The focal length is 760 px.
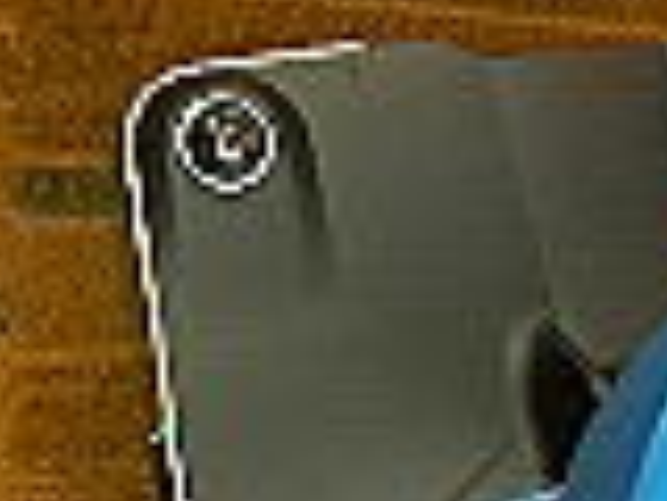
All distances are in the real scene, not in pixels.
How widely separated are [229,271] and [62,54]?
40.2 cm

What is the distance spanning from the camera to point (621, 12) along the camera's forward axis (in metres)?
0.84

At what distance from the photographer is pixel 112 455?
2.221ft

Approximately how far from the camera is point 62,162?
2.356 feet

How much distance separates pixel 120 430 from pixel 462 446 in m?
0.37

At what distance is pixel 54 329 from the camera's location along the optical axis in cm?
69.0

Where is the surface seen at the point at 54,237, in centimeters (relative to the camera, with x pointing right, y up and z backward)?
(-24.3, 1.0, -70.5)

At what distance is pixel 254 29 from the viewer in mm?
771

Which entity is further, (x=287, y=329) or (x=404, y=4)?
(x=404, y=4)

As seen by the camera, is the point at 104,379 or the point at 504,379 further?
the point at 104,379

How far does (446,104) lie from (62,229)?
1.284 feet

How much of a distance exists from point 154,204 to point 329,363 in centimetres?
13.3

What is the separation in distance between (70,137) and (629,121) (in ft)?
1.59

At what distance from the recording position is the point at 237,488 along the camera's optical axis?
1.320 ft

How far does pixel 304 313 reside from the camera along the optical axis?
17.00 inches

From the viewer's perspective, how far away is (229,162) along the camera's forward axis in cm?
44.7

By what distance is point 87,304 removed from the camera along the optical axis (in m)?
0.70

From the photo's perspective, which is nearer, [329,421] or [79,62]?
[329,421]

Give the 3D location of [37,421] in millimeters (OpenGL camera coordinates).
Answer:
(-251, -148, -675)

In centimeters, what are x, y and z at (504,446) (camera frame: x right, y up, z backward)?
(9.8, -11.2, -41.8)
